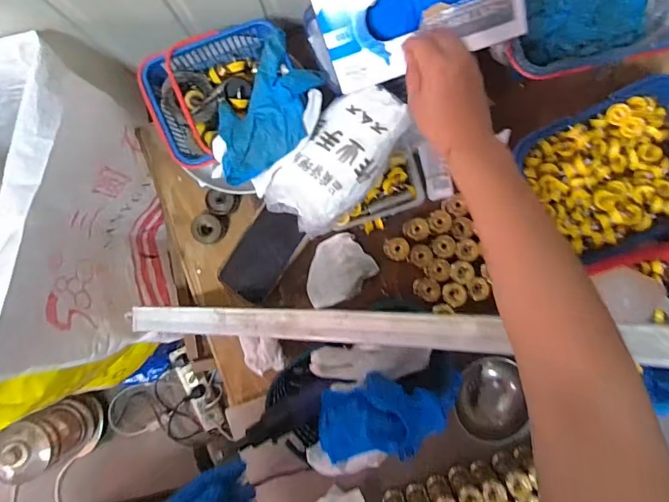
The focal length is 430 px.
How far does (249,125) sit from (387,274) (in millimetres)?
273

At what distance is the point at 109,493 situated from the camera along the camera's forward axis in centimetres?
123.5

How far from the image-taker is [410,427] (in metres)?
0.501

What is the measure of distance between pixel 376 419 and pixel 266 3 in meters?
0.518

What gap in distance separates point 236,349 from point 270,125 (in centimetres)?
31.4

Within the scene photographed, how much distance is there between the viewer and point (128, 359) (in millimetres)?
973

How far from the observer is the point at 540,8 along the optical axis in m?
0.544

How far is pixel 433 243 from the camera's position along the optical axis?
1.937 feet

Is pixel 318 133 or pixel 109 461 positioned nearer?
pixel 318 133

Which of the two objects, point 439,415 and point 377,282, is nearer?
point 439,415

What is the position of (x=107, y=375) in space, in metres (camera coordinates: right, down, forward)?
(-0.476, 0.263, 0.951)

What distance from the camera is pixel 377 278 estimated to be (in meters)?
0.609

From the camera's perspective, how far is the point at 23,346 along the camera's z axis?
0.533 metres

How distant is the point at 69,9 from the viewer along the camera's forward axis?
469mm

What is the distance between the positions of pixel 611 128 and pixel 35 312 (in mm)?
753

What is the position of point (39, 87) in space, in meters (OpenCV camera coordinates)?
(-0.296, -0.166, 0.461)

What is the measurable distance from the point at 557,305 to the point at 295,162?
1.090 feet

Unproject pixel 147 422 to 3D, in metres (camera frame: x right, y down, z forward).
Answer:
(-0.479, 0.445, 1.156)

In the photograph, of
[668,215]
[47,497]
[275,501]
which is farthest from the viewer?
[47,497]

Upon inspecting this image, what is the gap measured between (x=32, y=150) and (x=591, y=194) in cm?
63.3

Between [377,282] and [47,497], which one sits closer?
[377,282]

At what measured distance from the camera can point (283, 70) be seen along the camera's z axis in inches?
20.09

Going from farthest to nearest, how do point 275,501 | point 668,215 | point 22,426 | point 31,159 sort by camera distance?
point 22,426 > point 275,501 > point 668,215 > point 31,159
